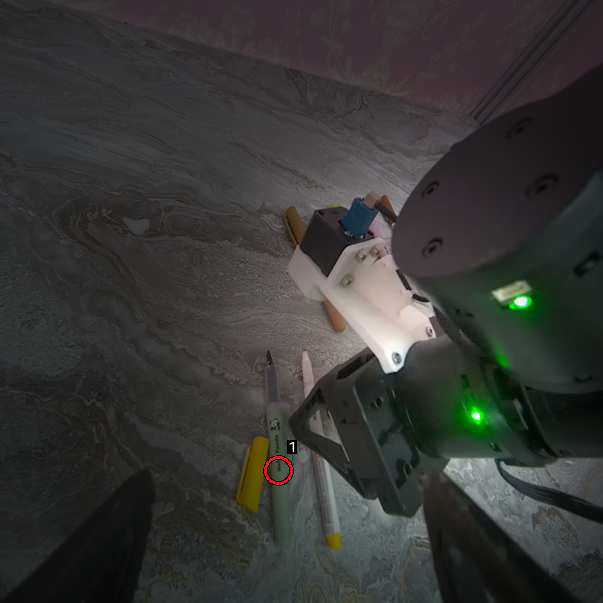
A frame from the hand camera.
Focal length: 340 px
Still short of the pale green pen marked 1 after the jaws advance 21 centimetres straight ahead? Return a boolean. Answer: False
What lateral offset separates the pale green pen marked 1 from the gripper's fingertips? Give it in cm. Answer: 0.5 to the left
